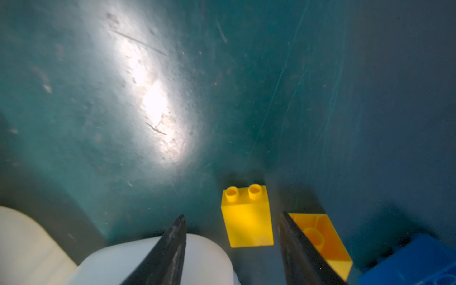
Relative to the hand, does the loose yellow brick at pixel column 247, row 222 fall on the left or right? Right, I think.
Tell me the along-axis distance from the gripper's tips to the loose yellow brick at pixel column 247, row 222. Roughly 1.1 centimetres.
